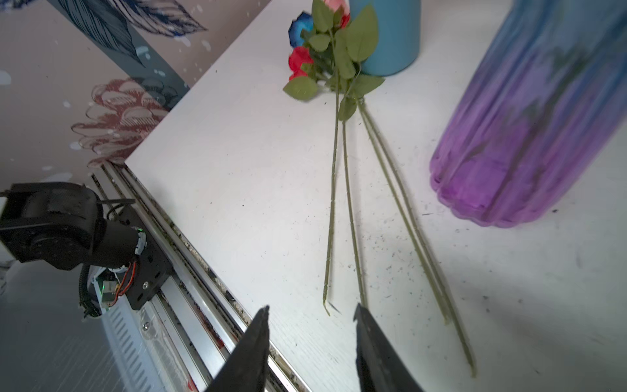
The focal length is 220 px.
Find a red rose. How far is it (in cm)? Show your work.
Position in the image: (299, 57)
Opposite edges: (288, 63), (313, 62)
Size in the image = √((313 − 288)² + (63 − 62)²) = 25 px
True size ≈ 4.6 cm
Distance from the camera = focal length × true size ÷ size in the image = 220 × 4.6 ÷ 25 = 40.5 cm
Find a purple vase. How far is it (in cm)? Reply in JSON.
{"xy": [538, 115], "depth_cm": 12.2}
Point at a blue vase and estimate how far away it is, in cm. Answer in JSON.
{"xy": [397, 51], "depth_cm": 31.8}
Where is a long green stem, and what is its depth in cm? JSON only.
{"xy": [358, 267], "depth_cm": 24.2}
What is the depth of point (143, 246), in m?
0.357
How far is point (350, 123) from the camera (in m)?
0.340
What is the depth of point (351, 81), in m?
0.348
